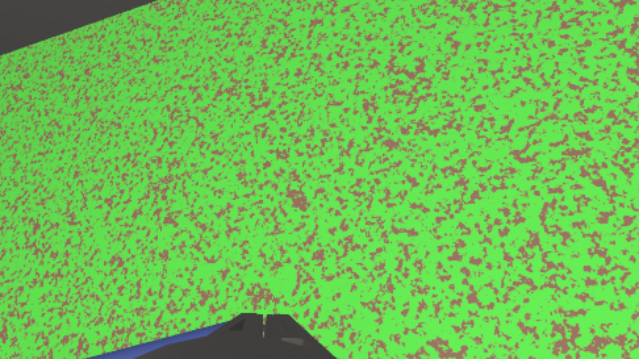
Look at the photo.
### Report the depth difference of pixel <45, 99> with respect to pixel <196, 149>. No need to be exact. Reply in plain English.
Behind pixel <196, 149>, at a greater camera distance, sits pixel <45, 99>, by 6 cm.

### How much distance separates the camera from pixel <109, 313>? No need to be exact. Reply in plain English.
In camera coordinates, pixel <109, 313> has a depth of 22 cm.

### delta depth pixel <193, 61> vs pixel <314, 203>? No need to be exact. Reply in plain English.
From the camera, pixel <193, 61> is more distant than pixel <314, 203> by 6 cm.

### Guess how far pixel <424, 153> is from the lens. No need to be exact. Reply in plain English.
Looking through the camera, pixel <424, 153> is about 20 cm away.

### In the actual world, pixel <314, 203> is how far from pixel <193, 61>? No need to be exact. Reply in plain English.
The straight-line distance between pixel <314, 203> and pixel <193, 61> is 11 cm.

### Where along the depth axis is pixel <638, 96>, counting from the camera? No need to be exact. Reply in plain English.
Seen from the camera, pixel <638, 96> lies at a depth of 18 cm.

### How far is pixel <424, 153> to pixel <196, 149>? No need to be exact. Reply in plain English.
Measured in 3D, the distance from pixel <424, 153> to pixel <196, 149> is 10 cm.

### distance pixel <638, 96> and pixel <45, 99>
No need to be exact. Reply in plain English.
The real-world distance between pixel <638, 96> and pixel <45, 99> is approximately 28 cm.

